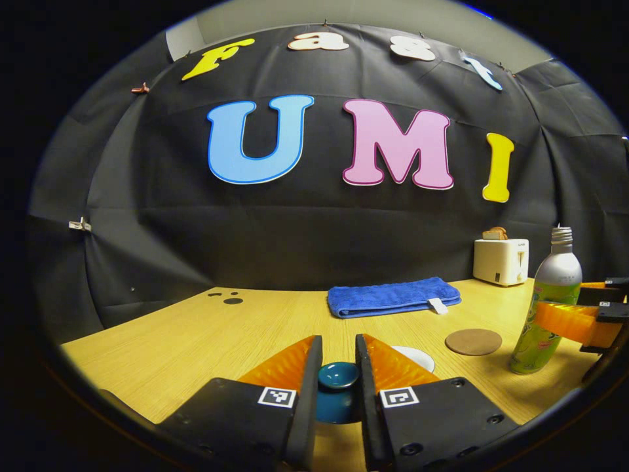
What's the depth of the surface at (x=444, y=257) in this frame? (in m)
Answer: 0.627
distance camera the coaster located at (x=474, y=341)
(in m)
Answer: 0.209
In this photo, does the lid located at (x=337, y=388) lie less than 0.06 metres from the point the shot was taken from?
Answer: no
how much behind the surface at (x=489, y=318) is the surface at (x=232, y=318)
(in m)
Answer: 0.132
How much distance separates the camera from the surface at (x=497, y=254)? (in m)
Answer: 0.489
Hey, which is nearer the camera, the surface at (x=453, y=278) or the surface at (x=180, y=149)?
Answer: surface at (x=180, y=149)
